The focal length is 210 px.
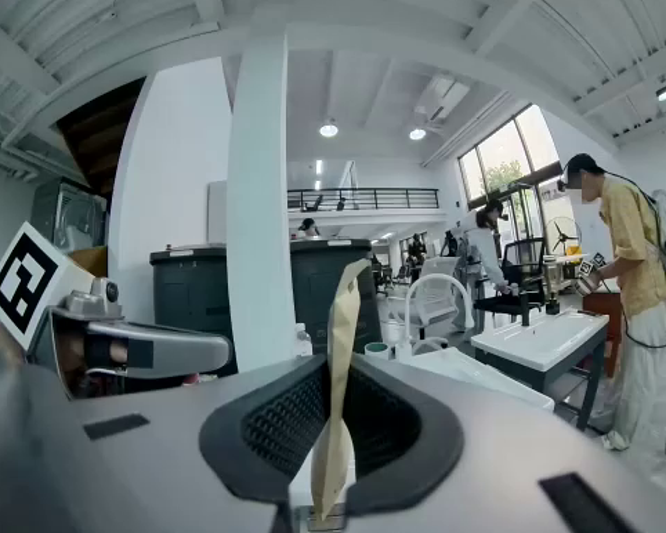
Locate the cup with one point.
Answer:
(375,352)

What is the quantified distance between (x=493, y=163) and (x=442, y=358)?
5.71 m

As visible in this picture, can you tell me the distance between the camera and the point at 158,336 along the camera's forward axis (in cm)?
11.1

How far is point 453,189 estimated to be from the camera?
5481 millimetres

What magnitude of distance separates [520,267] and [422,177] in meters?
5.56

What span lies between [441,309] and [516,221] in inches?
162.00

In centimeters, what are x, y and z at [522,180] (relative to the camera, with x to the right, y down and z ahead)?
(419.9, -186.4, 340.9)

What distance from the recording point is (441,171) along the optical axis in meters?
5.84

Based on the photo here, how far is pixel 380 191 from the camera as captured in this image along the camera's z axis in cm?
598.6

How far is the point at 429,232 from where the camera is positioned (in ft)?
20.59

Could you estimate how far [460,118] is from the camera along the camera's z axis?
4.07 metres

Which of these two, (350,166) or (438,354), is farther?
(350,166)

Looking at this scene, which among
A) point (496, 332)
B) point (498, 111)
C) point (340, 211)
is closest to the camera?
point (496, 332)

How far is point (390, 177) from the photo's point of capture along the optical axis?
6.01 meters

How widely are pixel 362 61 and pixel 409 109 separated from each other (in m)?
1.94

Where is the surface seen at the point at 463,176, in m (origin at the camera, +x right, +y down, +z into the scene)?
(3.843, -2.638, 5.209)

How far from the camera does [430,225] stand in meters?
6.29

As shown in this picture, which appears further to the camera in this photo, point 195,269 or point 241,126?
point 195,269
